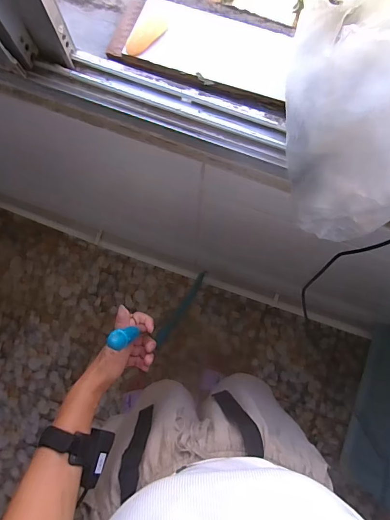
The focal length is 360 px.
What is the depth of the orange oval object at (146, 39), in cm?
49.9
